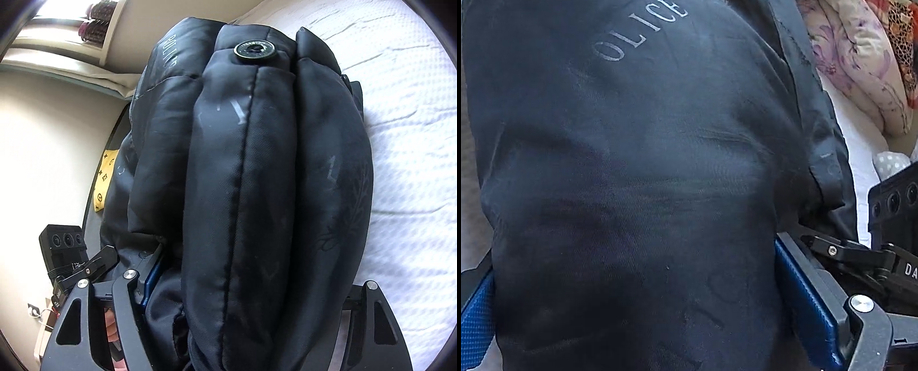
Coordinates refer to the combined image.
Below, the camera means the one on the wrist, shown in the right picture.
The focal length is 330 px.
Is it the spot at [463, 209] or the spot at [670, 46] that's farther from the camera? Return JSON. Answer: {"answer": "spot at [463, 209]"}
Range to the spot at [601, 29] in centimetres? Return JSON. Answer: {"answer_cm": 10.6}
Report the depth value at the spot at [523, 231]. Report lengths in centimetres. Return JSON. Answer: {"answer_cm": 8.9}
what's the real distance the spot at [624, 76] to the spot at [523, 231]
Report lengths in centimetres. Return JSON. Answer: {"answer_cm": 5.8}
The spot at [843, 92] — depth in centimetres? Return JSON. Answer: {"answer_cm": 77.5}
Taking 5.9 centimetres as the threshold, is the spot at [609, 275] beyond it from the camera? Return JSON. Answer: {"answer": true}
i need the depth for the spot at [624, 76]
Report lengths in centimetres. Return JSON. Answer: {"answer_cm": 10.2}
